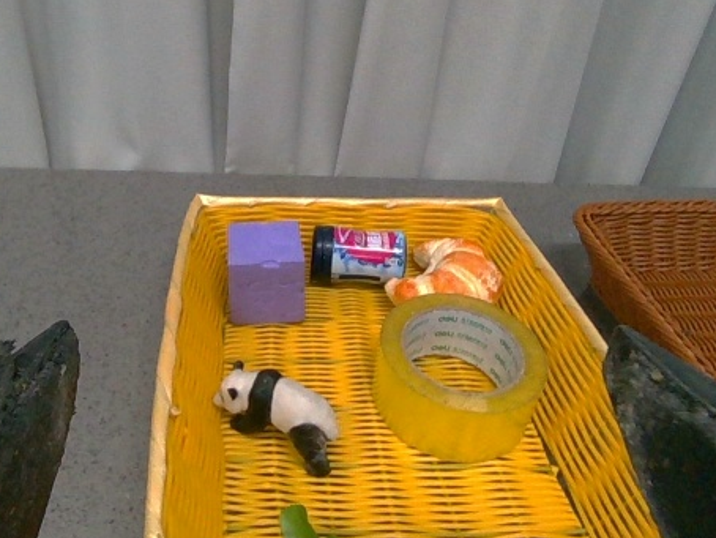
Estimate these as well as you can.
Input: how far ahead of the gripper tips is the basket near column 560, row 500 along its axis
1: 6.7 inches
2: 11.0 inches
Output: 1
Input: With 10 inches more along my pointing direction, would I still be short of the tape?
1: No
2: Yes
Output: 1
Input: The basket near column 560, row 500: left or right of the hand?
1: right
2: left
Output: 1
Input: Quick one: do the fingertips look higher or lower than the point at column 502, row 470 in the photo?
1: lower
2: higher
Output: 2
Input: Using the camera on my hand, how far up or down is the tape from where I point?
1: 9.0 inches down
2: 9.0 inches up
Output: 1
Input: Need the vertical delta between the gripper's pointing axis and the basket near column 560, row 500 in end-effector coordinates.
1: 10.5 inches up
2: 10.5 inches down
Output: 2
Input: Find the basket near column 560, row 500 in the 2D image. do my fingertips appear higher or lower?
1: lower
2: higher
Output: 2
